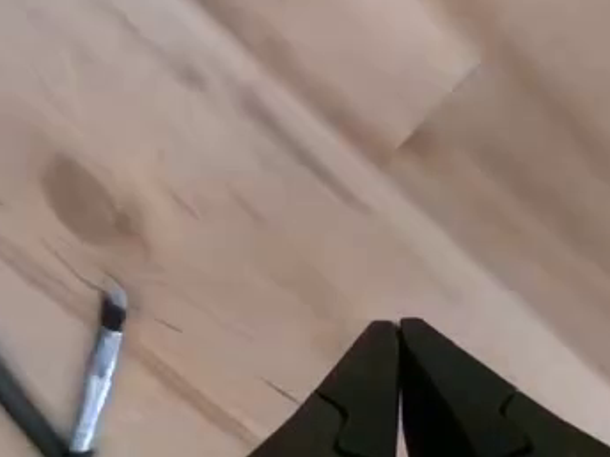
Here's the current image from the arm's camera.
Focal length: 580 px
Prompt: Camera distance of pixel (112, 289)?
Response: The depth is 18.0 cm.

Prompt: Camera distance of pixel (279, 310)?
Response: The depth is 17.9 cm.

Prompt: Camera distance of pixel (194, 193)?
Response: The depth is 17.5 cm.

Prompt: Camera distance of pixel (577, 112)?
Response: The depth is 16.7 cm.

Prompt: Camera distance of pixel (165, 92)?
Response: The depth is 17.1 cm.

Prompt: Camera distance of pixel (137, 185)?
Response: The depth is 17.5 cm.

